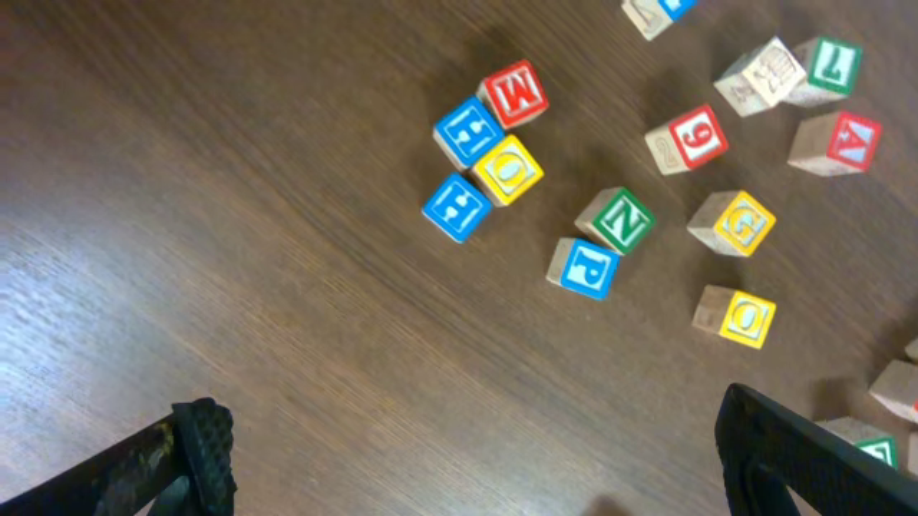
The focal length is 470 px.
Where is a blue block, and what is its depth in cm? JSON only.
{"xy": [456, 208], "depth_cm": 27.2}
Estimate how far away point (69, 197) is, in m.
0.281
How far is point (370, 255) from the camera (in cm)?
30.0
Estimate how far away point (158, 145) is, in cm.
28.4
